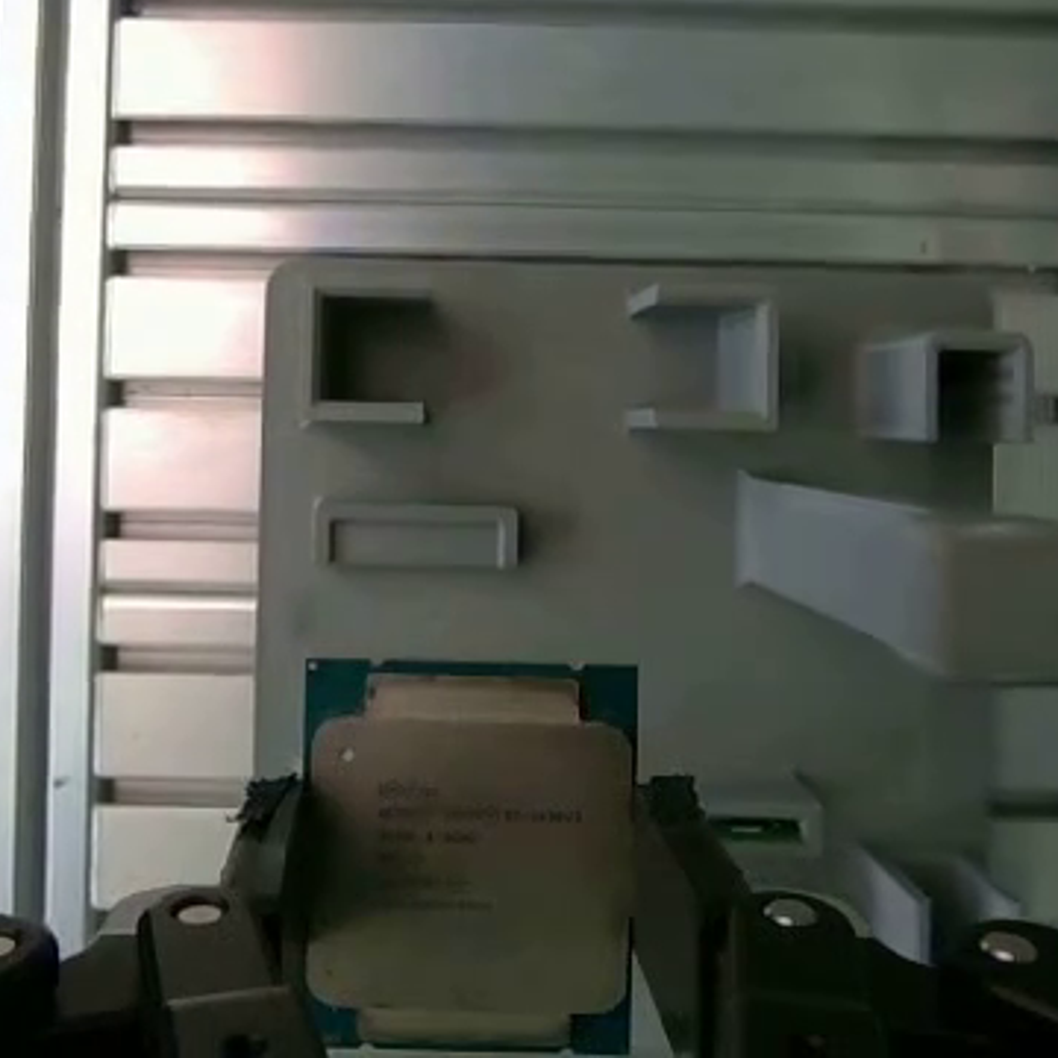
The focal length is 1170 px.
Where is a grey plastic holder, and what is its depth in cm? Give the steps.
Location: (947, 383)
Edge pixels: (859, 386), (1030, 386)
Apparent size = 1030 - 859 = 171 px
Actual size ≈ 4.5 cm
Depth = focal length * actual size / apparent size = 1170 * 4.5 / 171 = 30.8 cm
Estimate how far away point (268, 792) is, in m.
0.148
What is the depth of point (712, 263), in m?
0.356
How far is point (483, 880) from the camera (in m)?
0.152
